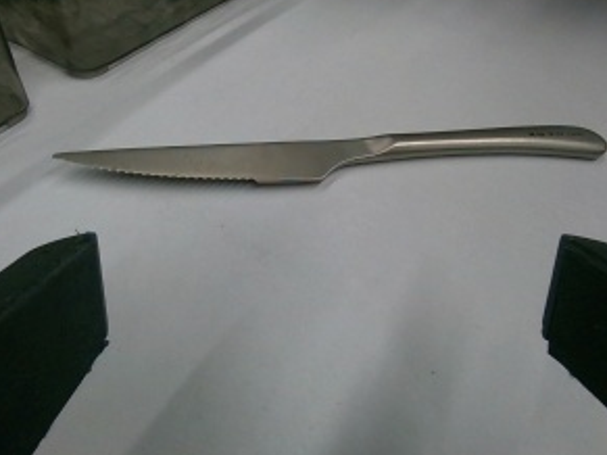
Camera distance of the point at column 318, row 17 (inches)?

~10 in

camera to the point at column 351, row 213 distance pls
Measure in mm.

~171 mm

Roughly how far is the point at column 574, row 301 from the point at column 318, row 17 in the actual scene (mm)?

~235 mm

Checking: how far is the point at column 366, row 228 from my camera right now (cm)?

~17 cm

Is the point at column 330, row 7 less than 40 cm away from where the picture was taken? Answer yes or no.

yes

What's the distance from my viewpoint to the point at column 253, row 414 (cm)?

~12 cm

